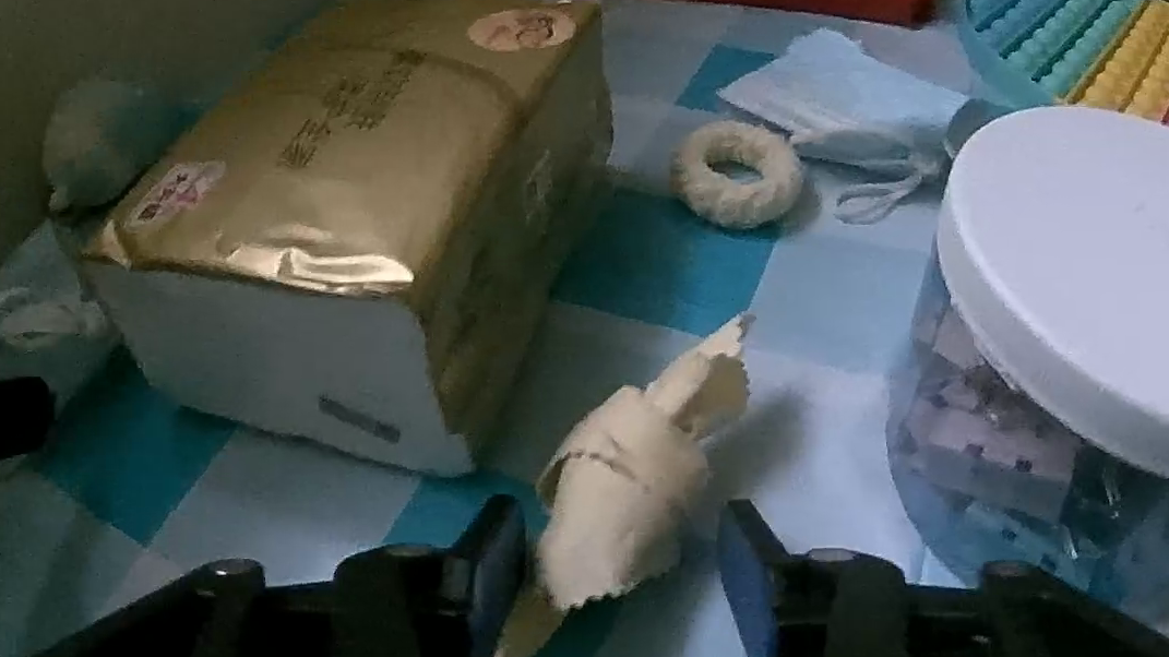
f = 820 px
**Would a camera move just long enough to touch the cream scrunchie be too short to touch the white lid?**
No.

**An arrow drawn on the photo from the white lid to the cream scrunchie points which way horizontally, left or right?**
Left.

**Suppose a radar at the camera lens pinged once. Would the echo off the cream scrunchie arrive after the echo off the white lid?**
Yes.

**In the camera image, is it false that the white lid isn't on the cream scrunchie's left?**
No.

